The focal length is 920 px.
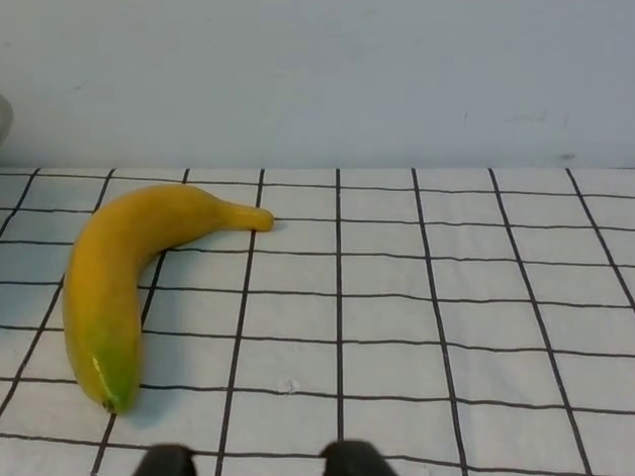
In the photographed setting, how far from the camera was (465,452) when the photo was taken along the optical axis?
360 mm

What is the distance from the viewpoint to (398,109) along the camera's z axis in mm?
567

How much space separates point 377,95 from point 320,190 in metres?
0.07

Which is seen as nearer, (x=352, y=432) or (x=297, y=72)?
(x=352, y=432)

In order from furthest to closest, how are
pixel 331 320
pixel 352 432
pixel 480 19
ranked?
1. pixel 480 19
2. pixel 331 320
3. pixel 352 432

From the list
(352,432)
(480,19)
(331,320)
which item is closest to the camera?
(352,432)

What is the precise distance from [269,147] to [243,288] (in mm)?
147

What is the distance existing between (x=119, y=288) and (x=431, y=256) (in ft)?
0.56

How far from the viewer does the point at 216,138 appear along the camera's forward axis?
57.7cm

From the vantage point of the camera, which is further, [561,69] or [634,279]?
[561,69]

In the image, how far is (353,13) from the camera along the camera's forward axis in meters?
0.54

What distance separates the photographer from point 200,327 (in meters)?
0.43

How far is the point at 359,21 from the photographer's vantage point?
539 mm

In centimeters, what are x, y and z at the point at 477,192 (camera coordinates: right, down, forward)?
(9.3, -2.6, 55.2)

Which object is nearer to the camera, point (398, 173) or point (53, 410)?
point (53, 410)

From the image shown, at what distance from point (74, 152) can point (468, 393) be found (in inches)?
12.43

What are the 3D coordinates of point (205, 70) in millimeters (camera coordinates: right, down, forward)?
(-67, -101, 554)

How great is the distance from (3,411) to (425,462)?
17.3cm

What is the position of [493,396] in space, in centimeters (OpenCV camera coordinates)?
(7.3, 6.6, 38.9)

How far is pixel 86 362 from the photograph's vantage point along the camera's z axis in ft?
1.21

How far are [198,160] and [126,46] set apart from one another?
84 millimetres

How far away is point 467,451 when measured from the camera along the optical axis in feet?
1.18

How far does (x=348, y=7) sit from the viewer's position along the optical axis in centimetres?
53.4
